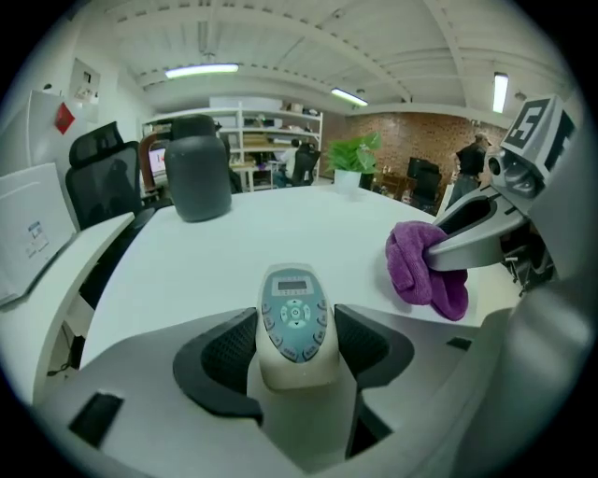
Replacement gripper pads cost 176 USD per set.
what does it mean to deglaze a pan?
Loosening browned bits with liquid
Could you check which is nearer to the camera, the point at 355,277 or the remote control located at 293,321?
Closer: the remote control located at 293,321
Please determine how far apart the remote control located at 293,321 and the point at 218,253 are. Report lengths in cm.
Around 14.9 centimeters, point to point.
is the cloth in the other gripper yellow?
No, it's purple.
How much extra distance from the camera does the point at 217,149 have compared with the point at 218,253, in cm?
About 5.1 centimeters.
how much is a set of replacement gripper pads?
A set of replacement gripper pads costs 176 USD.
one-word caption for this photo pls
Office
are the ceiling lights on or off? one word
On
